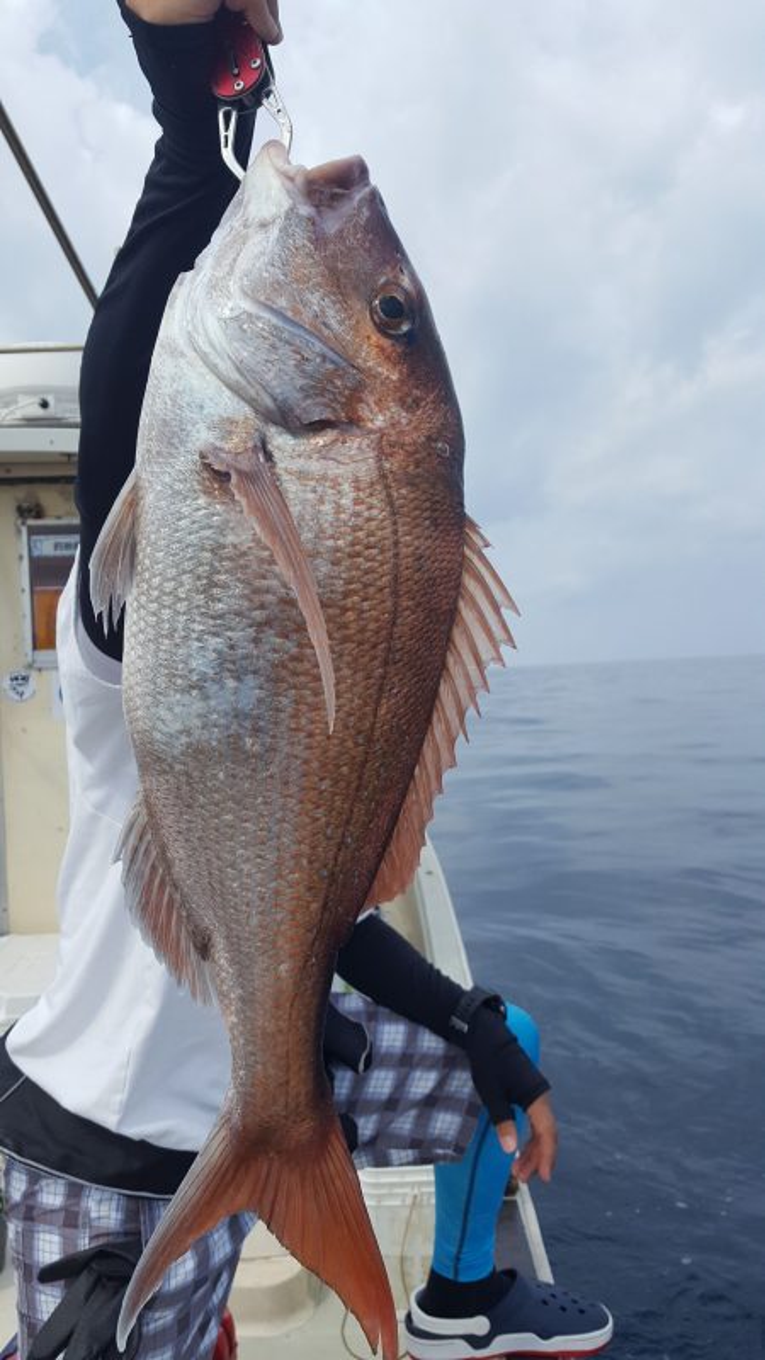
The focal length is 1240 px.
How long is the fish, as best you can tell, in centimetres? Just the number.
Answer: 73.0
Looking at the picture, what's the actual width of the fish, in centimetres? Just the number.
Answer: 22.2
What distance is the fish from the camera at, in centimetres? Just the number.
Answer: 75.2
